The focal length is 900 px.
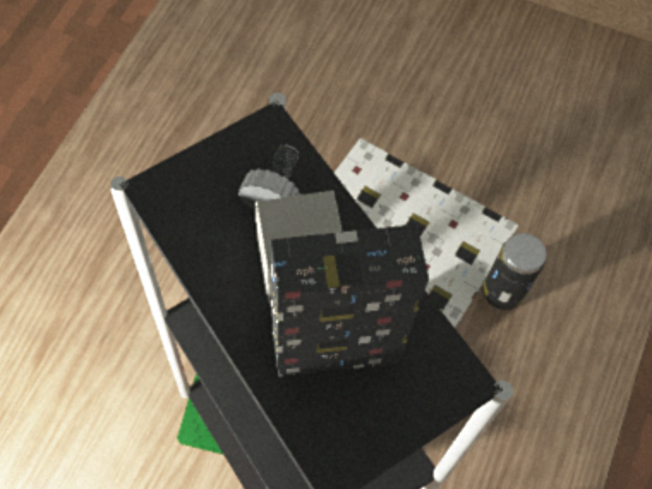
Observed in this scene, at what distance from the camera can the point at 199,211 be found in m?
0.757

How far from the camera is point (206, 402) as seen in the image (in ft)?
4.282

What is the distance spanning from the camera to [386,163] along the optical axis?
4.957ft

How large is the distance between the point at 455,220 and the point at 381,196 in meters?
0.124

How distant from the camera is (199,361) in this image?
1.016 metres

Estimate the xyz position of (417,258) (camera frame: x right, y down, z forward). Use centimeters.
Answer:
(5.7, 0.8, 56.5)

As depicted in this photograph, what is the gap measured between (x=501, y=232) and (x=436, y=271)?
12.9cm

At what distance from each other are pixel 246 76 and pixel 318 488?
3.407 feet

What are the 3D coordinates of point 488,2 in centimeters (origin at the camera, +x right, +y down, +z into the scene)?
(29.9, -44.6, 167.2)

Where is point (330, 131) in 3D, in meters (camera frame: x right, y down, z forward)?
(0.007, -0.193, 1.535)

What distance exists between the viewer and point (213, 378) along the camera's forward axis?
100.8 centimetres

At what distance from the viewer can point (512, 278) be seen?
1302 mm

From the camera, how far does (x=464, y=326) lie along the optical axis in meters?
1.392

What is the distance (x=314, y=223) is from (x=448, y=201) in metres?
0.825

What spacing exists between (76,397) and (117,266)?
0.703ft

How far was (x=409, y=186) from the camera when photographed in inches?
58.83

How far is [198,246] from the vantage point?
743mm
